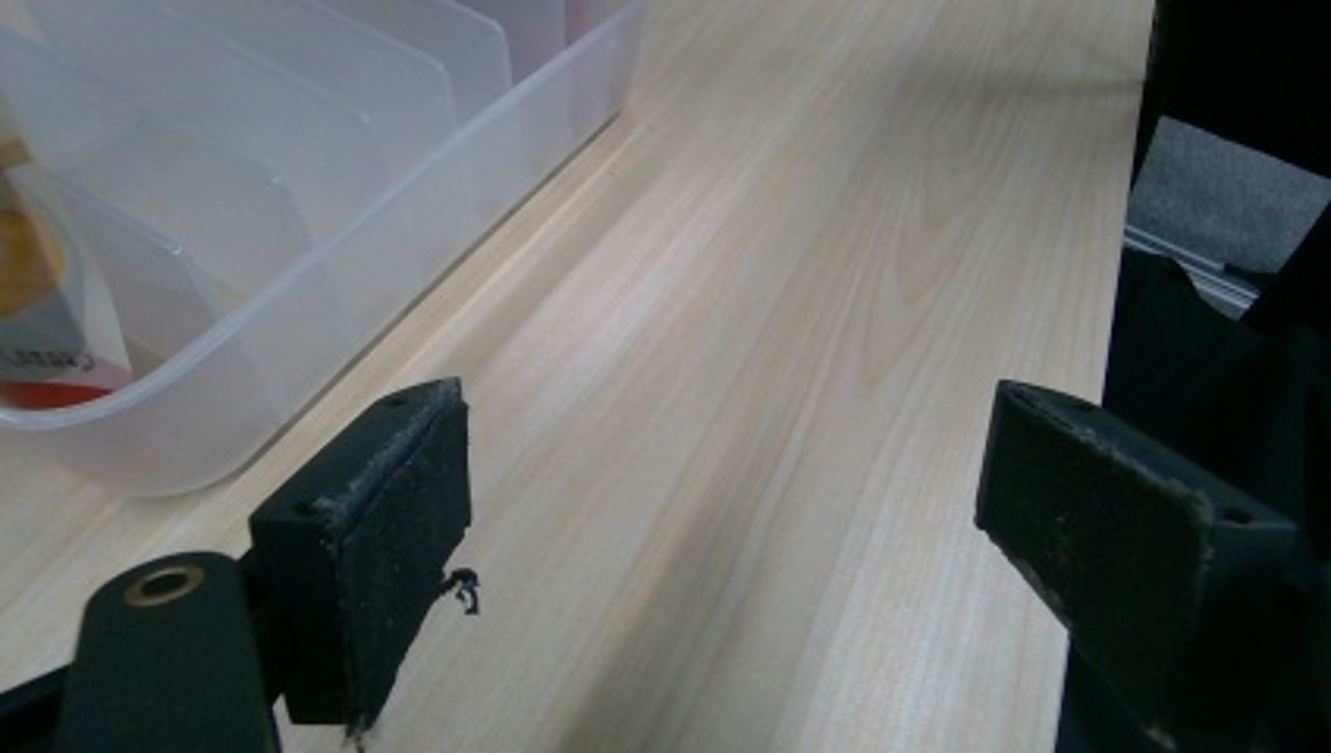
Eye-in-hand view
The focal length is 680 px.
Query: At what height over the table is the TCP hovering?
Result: The fingertips are 0.068 meters off the table.
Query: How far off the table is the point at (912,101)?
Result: Measured up from the table, the point at (912,101) is at 0.000 meters.
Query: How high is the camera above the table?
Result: The lens's height over the table is 0.165 meters.
